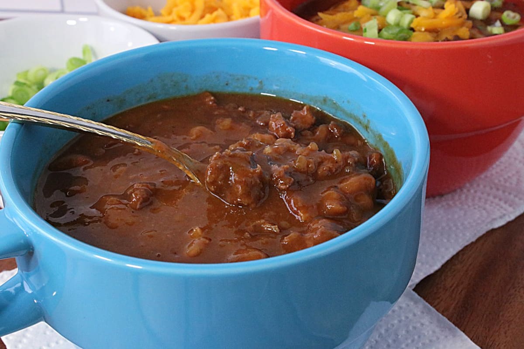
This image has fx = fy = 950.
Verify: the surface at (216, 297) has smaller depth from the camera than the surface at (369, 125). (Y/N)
Y
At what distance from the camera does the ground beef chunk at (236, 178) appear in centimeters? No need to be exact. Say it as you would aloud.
twenty-six centimetres
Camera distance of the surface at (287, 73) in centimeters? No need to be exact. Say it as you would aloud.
thirty-two centimetres
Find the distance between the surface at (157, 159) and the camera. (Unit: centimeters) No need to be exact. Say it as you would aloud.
twenty-nine centimetres
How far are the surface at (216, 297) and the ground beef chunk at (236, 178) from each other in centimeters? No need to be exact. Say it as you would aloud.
five centimetres
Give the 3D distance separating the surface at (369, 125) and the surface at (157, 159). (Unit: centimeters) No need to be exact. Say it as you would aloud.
seven centimetres
